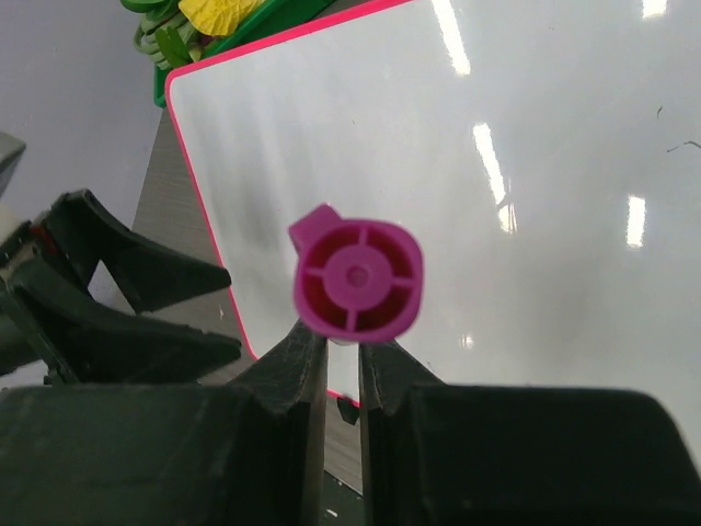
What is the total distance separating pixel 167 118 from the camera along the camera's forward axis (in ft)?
2.441

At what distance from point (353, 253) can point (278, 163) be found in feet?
0.878

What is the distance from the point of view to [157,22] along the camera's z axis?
577mm

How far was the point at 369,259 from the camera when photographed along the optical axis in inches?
2.75

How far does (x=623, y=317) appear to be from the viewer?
20.9cm

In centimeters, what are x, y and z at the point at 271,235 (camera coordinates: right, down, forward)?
(-6.8, -2.3, 36.1)

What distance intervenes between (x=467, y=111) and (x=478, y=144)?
0.70 inches

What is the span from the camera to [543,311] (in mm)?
235

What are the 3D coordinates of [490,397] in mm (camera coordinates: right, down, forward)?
(11, 11, 34)

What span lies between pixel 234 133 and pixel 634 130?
0.886 feet

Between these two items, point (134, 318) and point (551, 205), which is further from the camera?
point (134, 318)

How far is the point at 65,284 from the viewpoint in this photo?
0.214m

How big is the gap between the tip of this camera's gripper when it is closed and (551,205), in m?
0.127

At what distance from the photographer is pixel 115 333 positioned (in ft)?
0.735

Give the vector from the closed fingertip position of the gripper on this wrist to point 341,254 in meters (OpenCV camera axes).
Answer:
(0.001, -0.019, -0.080)

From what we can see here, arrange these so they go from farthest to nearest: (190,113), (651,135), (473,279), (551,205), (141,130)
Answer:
(141,130)
(190,113)
(473,279)
(551,205)
(651,135)

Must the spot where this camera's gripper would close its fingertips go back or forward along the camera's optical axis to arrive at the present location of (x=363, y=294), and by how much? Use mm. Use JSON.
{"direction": "back", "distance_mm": 81}

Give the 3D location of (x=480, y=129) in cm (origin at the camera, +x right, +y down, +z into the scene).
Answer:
(6.6, -6.8, 22.0)

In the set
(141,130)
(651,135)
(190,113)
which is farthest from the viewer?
(141,130)

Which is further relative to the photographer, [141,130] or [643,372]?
[141,130]

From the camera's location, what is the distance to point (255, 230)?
14.62 inches

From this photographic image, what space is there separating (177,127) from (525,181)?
0.303 metres

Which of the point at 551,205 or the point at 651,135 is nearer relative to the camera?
the point at 651,135

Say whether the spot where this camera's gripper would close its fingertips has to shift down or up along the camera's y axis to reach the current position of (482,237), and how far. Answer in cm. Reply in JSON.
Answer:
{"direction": "up", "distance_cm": 3.2}

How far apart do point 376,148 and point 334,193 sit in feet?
0.159

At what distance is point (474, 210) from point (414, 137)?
0.054 m

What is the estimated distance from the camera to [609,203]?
19.2 cm
